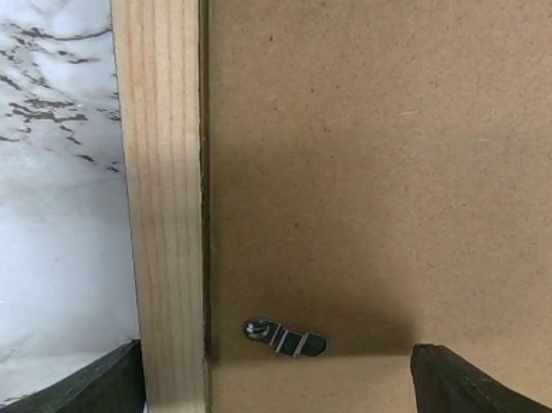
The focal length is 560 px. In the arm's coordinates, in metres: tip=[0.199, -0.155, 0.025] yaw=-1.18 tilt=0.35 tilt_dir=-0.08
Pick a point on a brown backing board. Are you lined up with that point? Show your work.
Brown backing board: at (483, 148)
Where the gripper would land: (281, 341)
Gap right in the image: about 0.052 m
Gap up in the image: about 0.052 m
Image right, in the arm's axes = (cos(yaw), sin(yaw)) = (cos(-1.18), sin(-1.18)) = (0.381, -0.925)
Image up, in the arm's axes = (-sin(yaw), cos(yaw)) = (0.925, 0.381)
Move = gap right * image right + gap up * image up = 0.052 * (0.381, -0.925) + 0.052 * (0.925, 0.381) = (0.068, -0.028) m
New position = tip + move = (0.199, -0.155) + (0.068, -0.028) = (0.267, -0.183) m
Length of the move = sqrt(0.068^2 + (-0.028)^2) = 0.074 m
Lined up (within 0.02 m)? 0.074 >= 0.02, so no
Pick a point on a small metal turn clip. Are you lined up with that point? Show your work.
Small metal turn clip: at (266, 331)
Where the gripper would land: (281, 341)
Gap right in the image: about -0.005 m
Gap up in the image: about 0.004 m
Image right, in the arm's axes = (cos(yaw), sin(yaw)) = (cos(-1.18), sin(-1.18)) = (0.381, -0.925)
Image up, in the arm's axes = (-sin(yaw), cos(yaw)) = (0.925, 0.381)
Move = gap right * image right + gap up * image up = -0.005 * (0.381, -0.925) + 0.004 * (0.925, 0.381) = (0.002, 0.006) m
New position = tip + move = (0.199, -0.155) + (0.002, 0.006) = (0.201, -0.149) m
Length of the move = sqrt(0.002^2 + 0.006^2) = 0.006 m
Lined up (within 0.02 m)? 0.006 < 0.02, so yes
